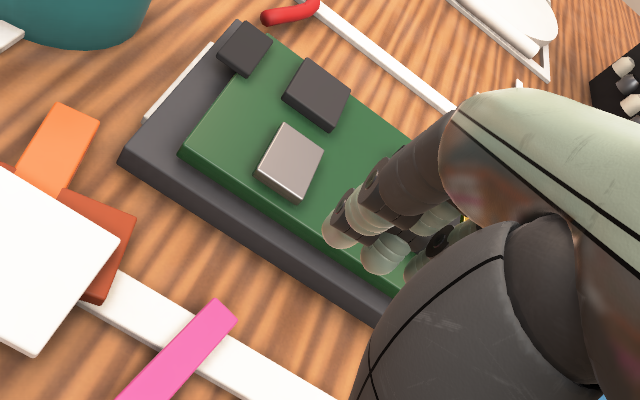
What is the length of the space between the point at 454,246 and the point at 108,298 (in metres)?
0.27

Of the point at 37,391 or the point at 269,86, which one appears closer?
the point at 37,391

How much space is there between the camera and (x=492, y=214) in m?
0.12

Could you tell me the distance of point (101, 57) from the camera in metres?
0.42

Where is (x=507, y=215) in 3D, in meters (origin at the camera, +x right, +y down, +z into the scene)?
(0.037, 0.003, 0.108)

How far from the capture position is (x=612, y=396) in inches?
2.99

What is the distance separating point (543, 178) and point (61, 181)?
0.995ft

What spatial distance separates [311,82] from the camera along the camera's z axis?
46.5cm

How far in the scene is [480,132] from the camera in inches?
4.98

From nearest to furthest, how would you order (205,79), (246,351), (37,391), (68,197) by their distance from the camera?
(37,391) → (68,197) → (246,351) → (205,79)

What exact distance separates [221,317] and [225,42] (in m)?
0.25

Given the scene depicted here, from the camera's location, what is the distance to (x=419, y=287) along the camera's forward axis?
0.329 feet

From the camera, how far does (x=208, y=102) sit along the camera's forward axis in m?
0.43

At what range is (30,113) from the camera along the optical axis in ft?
1.19

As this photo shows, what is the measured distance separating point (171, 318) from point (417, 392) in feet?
0.86

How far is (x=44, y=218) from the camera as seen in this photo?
1.000ft

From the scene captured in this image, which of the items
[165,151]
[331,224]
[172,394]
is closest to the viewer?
[331,224]

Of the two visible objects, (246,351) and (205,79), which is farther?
(205,79)

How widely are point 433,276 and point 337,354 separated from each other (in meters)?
0.31

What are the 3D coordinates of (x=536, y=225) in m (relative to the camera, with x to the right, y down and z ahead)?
(0.037, 0.004, 0.094)

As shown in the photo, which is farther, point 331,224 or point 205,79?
point 205,79

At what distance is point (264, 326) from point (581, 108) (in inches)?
11.66

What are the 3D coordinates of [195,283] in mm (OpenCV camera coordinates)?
(-82, 55, 364)
